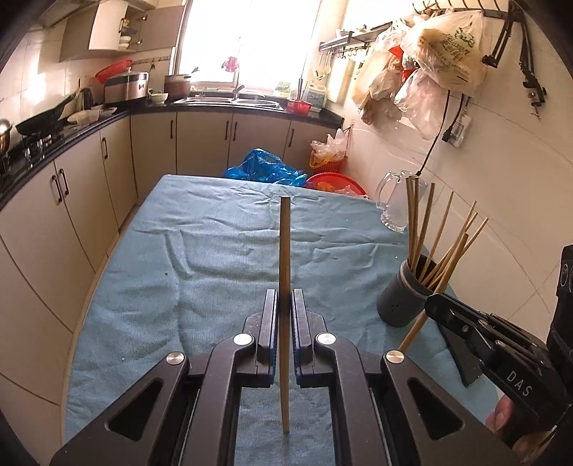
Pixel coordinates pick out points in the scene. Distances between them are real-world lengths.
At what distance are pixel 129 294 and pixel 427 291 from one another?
0.41 metres

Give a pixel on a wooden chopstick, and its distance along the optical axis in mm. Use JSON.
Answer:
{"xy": [285, 251], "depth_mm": 113}

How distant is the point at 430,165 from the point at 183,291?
805mm

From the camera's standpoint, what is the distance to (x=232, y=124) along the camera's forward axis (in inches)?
47.73

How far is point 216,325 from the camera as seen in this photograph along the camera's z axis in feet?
0.84

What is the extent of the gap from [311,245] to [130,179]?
148.6cm

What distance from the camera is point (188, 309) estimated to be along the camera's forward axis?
0.859 feet

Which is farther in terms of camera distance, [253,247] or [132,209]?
[132,209]

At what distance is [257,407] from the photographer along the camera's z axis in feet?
0.62

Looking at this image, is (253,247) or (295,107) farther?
(295,107)

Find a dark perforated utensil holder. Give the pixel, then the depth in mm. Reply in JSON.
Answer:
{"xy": [403, 294], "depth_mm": 276}

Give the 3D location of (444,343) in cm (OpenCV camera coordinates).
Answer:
(29.2, 19.1, 28.8)

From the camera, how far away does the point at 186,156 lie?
50.65 inches

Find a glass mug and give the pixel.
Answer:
[394, 204]

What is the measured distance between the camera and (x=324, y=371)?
0.218 ft

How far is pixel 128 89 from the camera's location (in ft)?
2.85

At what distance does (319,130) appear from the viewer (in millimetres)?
1312

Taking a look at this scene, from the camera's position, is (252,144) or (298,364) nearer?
(298,364)

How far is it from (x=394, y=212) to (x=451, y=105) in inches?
17.93

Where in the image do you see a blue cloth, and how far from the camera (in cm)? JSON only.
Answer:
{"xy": [221, 251], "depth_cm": 35.6}

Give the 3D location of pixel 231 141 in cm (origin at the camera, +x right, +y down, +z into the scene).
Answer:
(-33.5, -62.2, 128.1)
